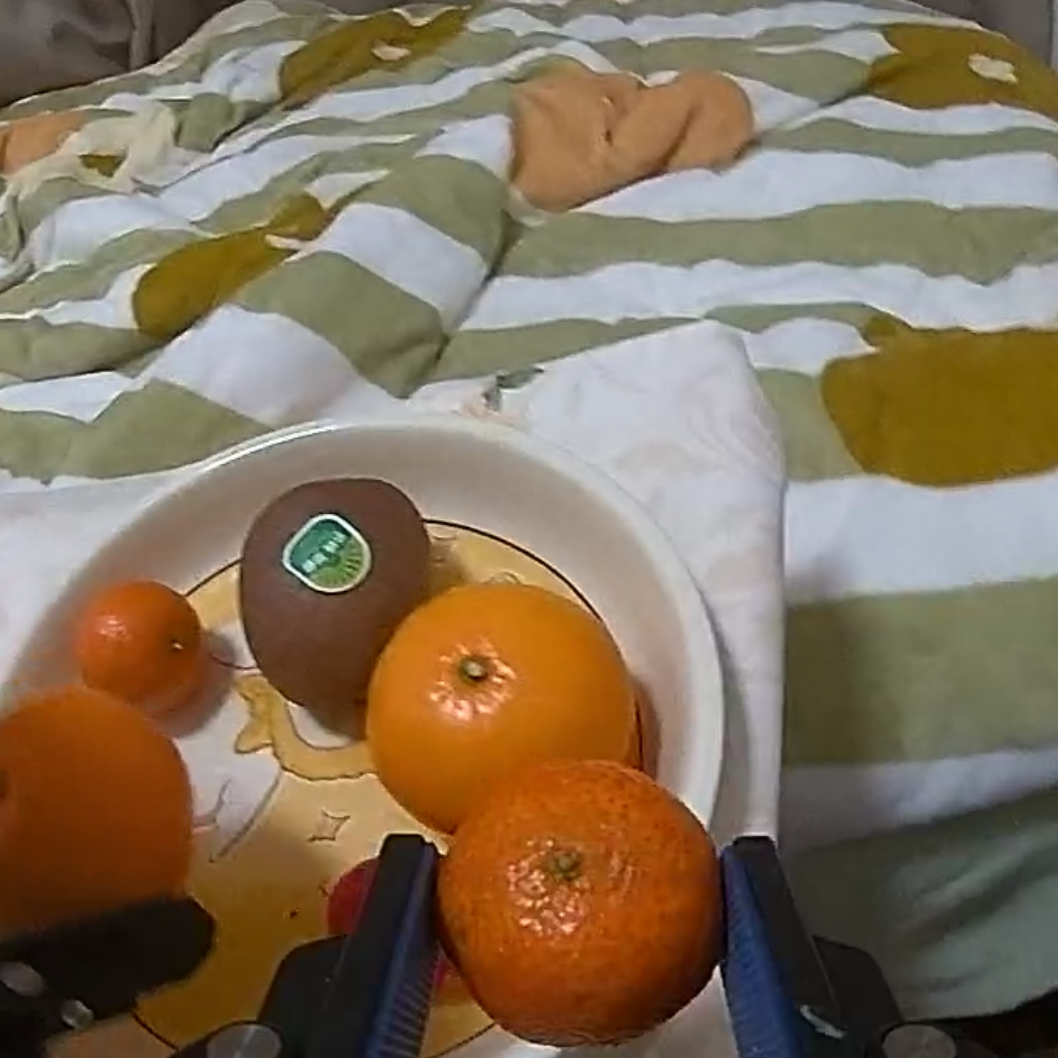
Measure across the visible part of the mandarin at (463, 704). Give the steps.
True size ≈ 5.7 cm
Edge pixels: (367, 745), (611, 642)
Size in the image = √((611 − 367)² + (745 − 642)²) = 265 px
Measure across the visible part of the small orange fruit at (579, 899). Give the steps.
True size ≈ 3.4 cm
Edge pixels: (568, 763), (591, 1042)
Size in the image = √((591 − 568)² + (1042 − 763)²) = 280 px
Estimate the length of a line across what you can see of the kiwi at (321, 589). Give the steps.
True size ≈ 5.8 cm
Edge pixels: (269, 681), (383, 481)
Size in the image = √((383 − 269)² + (681 − 481)²) = 230 px
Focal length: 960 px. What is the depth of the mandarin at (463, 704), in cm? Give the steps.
Distance from the camera = focal length × true size / size in the image = 960 × 5.7 / 265 = 20.6 cm
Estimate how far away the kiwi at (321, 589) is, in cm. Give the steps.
Distance from the camera = focal length × true size / size in the image = 960 × 5.8 / 230 = 24.2 cm
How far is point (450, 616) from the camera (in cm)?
20.3
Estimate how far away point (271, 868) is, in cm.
22.7
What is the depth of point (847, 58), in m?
0.763
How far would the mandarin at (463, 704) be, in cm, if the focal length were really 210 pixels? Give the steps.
Distance from the camera = focal length × true size / size in the image = 210 × 5.7 / 265 = 4.5 cm
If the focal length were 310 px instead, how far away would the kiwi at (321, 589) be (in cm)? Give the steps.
Distance from the camera = focal length × true size / size in the image = 310 × 5.8 / 230 = 7.8 cm
